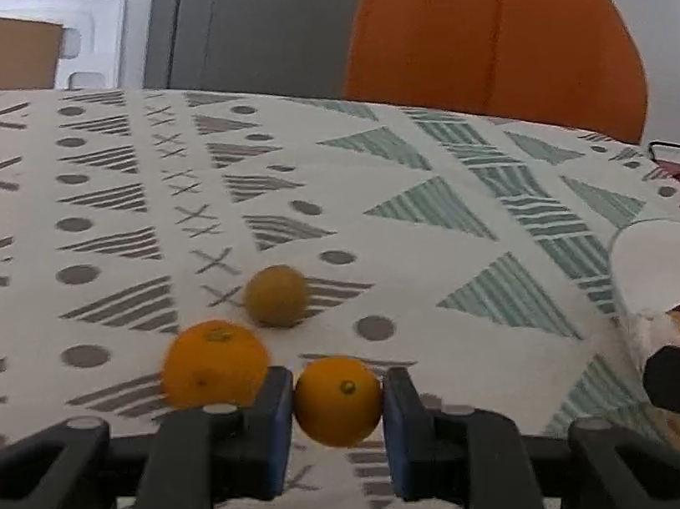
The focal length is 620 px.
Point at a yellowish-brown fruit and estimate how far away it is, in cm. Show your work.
Location: (275, 294)
Opposite edges: (244, 296), (308, 296)
Apparent size = 308 - 244 = 64 px
Actual size ~ 2.7 cm
Depth = focal length * actual size / apparent size = 620 * 2.7 / 64 = 26.2 cm
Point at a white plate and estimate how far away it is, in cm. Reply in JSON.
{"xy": [665, 263], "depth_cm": 33.8}
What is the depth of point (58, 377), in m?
0.207
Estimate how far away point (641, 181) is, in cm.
49.9
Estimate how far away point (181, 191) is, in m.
0.336
